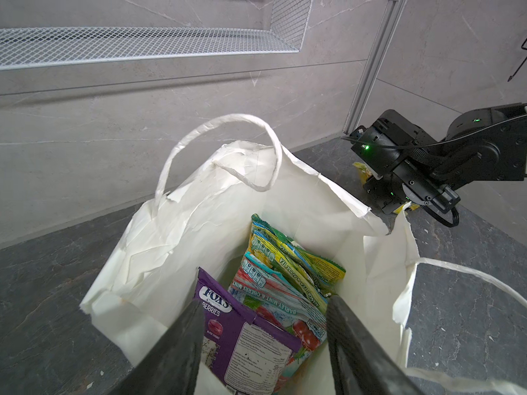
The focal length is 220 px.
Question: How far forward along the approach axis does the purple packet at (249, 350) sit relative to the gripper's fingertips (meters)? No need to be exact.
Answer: roughly 0.07m

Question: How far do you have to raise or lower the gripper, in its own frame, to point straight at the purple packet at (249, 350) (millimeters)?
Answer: down by 157mm

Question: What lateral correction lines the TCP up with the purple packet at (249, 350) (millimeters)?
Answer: left by 15mm

